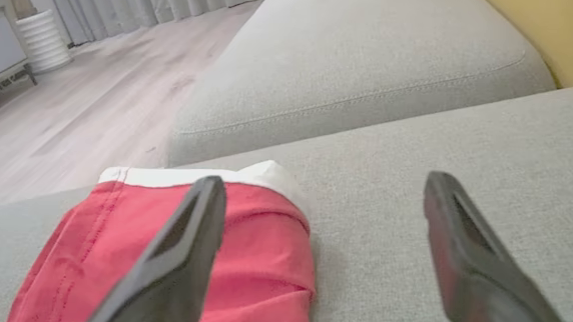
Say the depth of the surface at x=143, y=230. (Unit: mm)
About 282 millimetres.
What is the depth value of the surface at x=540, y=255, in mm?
About 259 millimetres.
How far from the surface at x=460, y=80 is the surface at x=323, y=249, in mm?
About 406 millimetres.
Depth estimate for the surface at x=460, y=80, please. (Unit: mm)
About 625 millimetres.
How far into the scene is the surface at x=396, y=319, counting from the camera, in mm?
About 250 millimetres.
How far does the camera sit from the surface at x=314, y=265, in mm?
About 301 millimetres.
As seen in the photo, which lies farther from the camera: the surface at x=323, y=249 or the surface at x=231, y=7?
The surface at x=231, y=7.
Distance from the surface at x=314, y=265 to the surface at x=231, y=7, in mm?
About 3812 millimetres.
